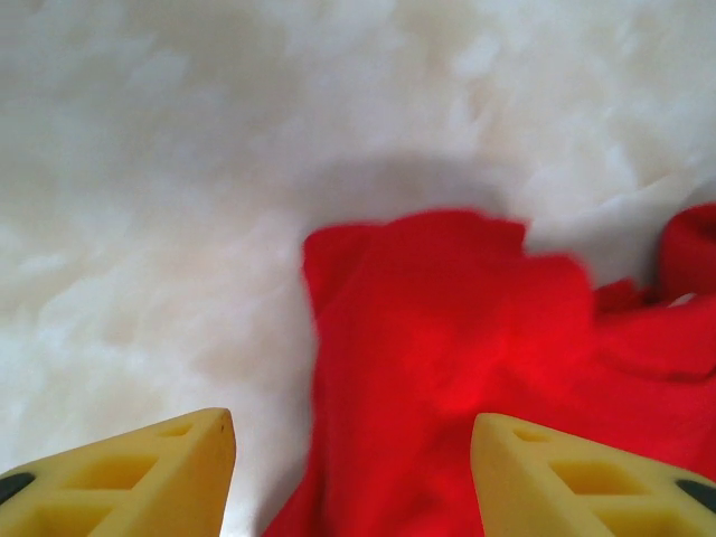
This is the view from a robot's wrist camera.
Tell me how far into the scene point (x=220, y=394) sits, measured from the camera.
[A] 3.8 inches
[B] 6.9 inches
B
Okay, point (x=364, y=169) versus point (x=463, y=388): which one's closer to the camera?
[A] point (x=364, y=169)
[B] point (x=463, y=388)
B
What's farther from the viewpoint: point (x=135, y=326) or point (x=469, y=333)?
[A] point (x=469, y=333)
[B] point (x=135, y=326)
B
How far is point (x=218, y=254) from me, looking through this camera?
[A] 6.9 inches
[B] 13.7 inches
A
